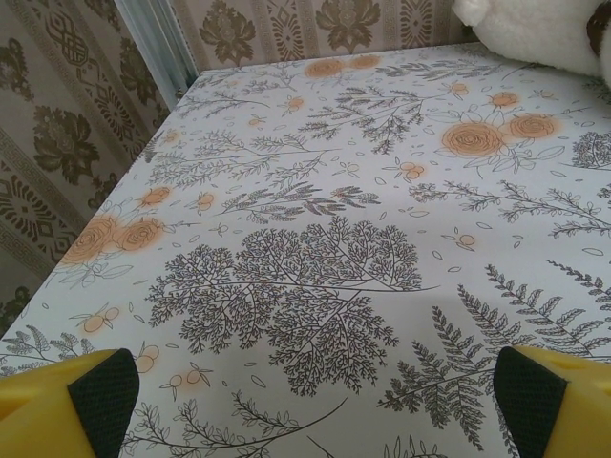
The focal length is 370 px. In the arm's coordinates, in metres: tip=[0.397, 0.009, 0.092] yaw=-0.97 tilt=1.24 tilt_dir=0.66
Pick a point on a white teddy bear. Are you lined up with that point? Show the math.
White teddy bear: pixel (560, 33)
Going straight down, the gripper lands at: (348, 449)
Offset right in the image ~ 0.170 m
Offset up in the image ~ 0.231 m
Image right, in the arm's axes = (cos(yaw), sin(yaw)) = (cos(-0.97), sin(-0.97)) = (0.565, -0.825)
Image up, in the arm's axes = (-sin(yaw), cos(yaw)) = (0.825, 0.565)
Move = offset right * image right + offset up * image up = 0.170 * (0.565, -0.825) + 0.231 * (0.825, 0.565) = (0.287, -0.010) m
New position = tip + move = (0.397, 0.009) + (0.287, -0.010) = (0.684, -0.001) m
Distance to move = sqrt(0.287**2 + (-0.010)**2) = 0.287 m
Lined up (within 0.02 m)? 0.287 >= 0.02, so no
